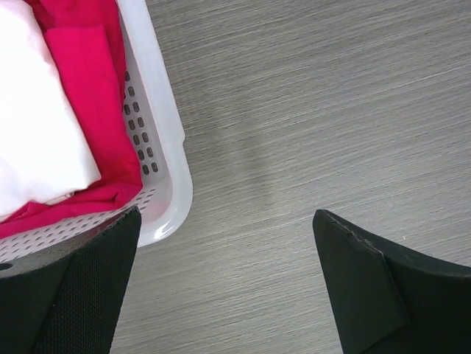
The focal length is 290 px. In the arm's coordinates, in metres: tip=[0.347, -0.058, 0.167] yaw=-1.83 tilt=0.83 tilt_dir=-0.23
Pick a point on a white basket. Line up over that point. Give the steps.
White basket: at (163, 123)
Where the gripper would land: (234, 189)
Gap right in the image ≈ -0.046 m
Gap up in the image ≈ 0.053 m
Image right, in the arm's axes = (cos(yaw), sin(yaw)) = (cos(-1.83), sin(-1.83)) = (-0.256, -0.967)
Image up, in the arm's axes = (-sin(yaw), cos(yaw)) = (0.967, -0.256)
Move = gap right × image right + gap up × image up = -0.046 × (-0.256, -0.967) + 0.053 × (0.967, -0.256) = (0.063, 0.031) m
New position = tip + move = (0.347, -0.058) + (0.063, 0.031) = (0.410, -0.027) m
Distance to move = √(0.063² + 0.031²) = 0.070 m
Already lined up (within 0.02 m)? 0.070 ≥ 0.02, so no
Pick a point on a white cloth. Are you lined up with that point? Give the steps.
White cloth: at (48, 164)
Where the gripper would land: (234, 189)
Gap right in the image ≈ -0.157 m
Gap up in the image ≈ 0.026 m
Image right, in the arm's axes = (cos(yaw), sin(yaw)) = (cos(-1.83), sin(-1.83)) = (-0.256, -0.967)
Image up, in the arm's axes = (-sin(yaw), cos(yaw)) = (0.967, -0.256)
Move = gap right × image right + gap up × image up = -0.157 × (-0.256, -0.967) + 0.026 × (0.967, -0.256) = (0.065, 0.145) m
New position = tip + move = (0.347, -0.058) + (0.065, 0.145) = (0.412, 0.087) m
Distance to move = √(0.065² + 0.145²) = 0.159 m
Lined up (within 0.02 m)? 0.159 ≥ 0.02, so no
